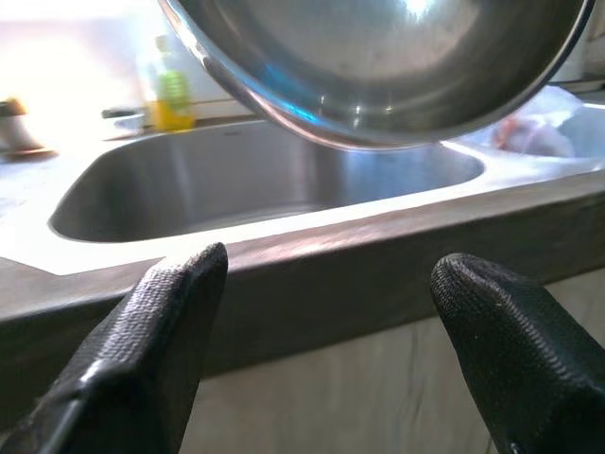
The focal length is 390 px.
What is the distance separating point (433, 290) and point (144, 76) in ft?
2.303

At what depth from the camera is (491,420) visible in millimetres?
76

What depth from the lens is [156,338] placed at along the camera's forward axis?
61 mm

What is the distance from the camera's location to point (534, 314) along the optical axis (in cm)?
6.7

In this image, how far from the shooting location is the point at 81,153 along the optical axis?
0.564 meters

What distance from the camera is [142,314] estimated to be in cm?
6.4

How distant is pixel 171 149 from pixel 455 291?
2.251ft

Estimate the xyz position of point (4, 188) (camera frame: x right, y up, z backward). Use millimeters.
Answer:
(-327, 40, -412)

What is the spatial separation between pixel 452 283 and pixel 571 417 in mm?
38

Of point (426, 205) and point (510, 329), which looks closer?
point (510, 329)

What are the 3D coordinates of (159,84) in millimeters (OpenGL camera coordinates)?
(-254, 244, -659)

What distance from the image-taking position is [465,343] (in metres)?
0.086

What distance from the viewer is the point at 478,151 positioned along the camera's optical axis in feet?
1.482

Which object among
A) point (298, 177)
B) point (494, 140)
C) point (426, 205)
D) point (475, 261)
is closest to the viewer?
point (475, 261)

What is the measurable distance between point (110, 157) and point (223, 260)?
571mm

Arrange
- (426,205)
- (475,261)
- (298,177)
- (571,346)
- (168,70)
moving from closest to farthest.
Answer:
(571,346)
(475,261)
(426,205)
(168,70)
(298,177)

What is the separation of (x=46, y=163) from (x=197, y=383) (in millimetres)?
567

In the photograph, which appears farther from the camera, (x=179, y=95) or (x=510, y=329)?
(x=179, y=95)

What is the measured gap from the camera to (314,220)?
0.762ft

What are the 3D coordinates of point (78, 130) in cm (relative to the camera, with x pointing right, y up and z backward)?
(-39.3, 16.4, -65.8)

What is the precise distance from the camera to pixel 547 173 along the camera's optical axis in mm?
347

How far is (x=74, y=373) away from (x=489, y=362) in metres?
0.073

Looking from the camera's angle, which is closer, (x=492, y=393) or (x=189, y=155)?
(x=492, y=393)
